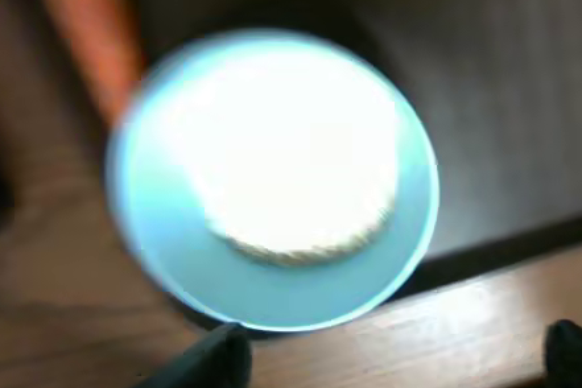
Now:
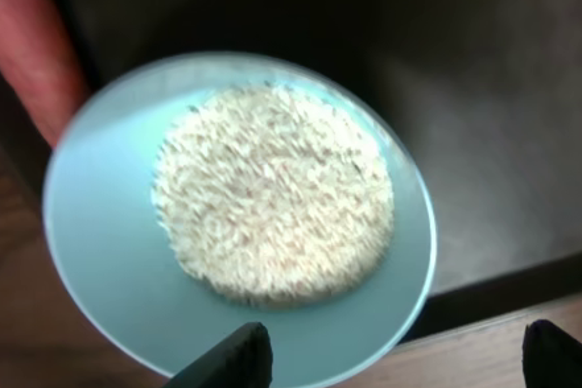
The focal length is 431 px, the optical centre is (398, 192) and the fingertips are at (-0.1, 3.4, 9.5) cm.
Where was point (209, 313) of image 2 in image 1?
[233, 268]
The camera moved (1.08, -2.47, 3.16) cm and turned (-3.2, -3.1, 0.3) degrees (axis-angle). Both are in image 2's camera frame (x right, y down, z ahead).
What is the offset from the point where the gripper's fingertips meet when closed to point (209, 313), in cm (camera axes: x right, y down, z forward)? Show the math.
Match in image 1: (233, 268)
Lens distortion: small
Without the rotation = (233, 268) rotated by (3.2, 3.1, -0.3) degrees = (261, 243)
Shift in y = 243 - 313 = -70 px
Pixels from centre = 243 - 192 = 51 px
Depth = (focal length × move down - pixels from centre × move ahead) / shift = (431 × (-2.47) - 51 × 3.16) / (-70) = (-1064.57 - 161.16) / (-70) = -1225.73 / (-70) = 17.5 cm
Right of the camera = (x - centre x) × depth / focal length = (209 - 398) × 17.5 / 431 = -7.7 cm
Down from the camera = (y - centre y) × depth / focal length = (313 - 192) × 17.5 / 431 = 4.9 cm
Offset = (right, down, depth) - fingertips = (-7.7, 4.9, 17.5) - (-0.1, 3.4, 9.5) = (-7.6, 1.5, 8.0) cm
Would the fingertips close on that exact spot? no
